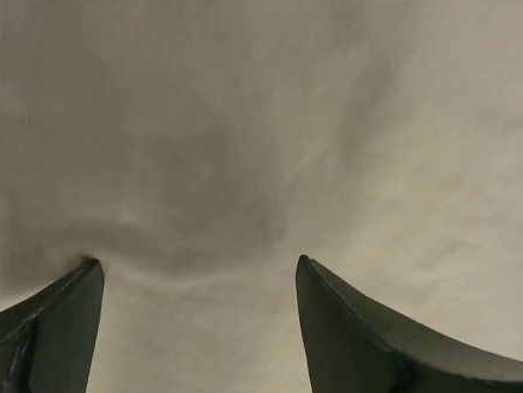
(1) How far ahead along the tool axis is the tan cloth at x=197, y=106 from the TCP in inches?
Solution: roughly 1.0 inches
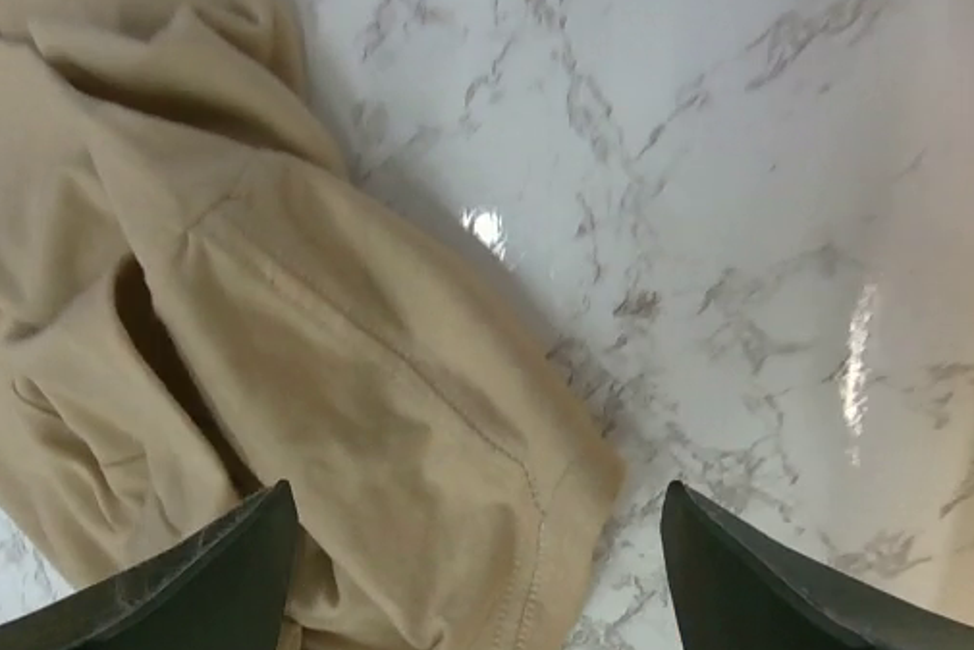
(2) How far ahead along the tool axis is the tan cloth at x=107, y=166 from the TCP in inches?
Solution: roughly 3.6 inches
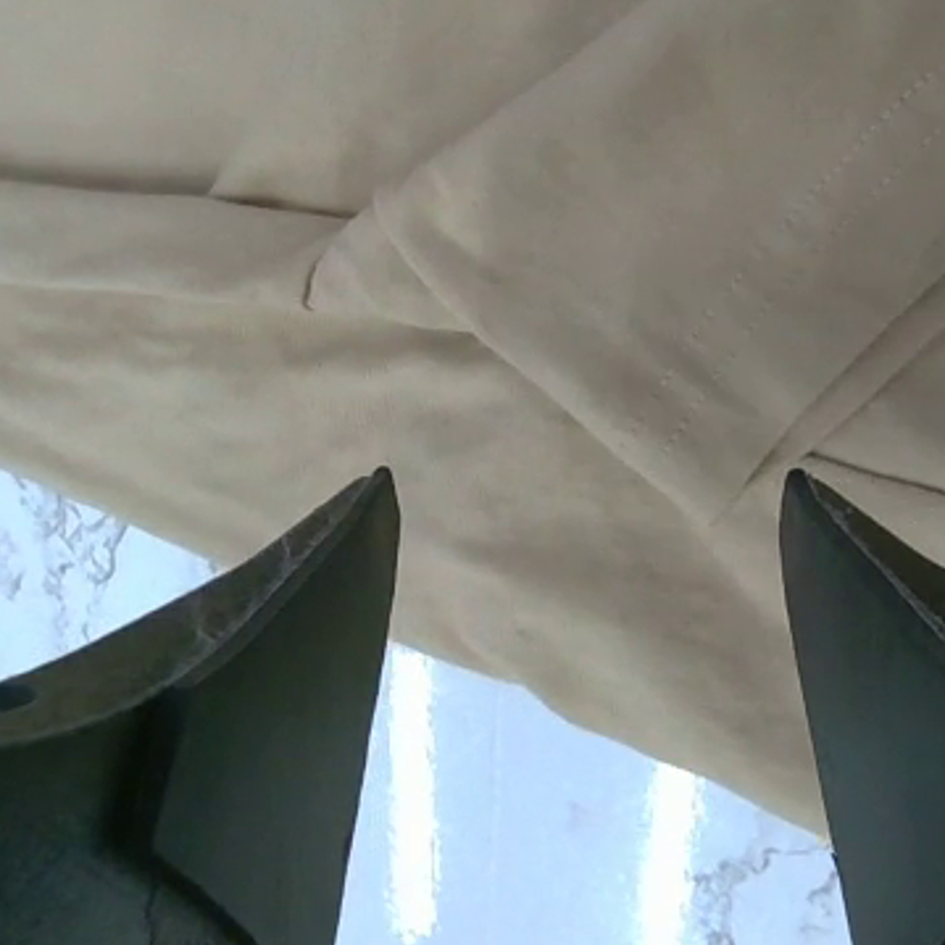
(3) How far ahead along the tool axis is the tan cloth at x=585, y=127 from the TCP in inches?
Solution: roughly 3.0 inches
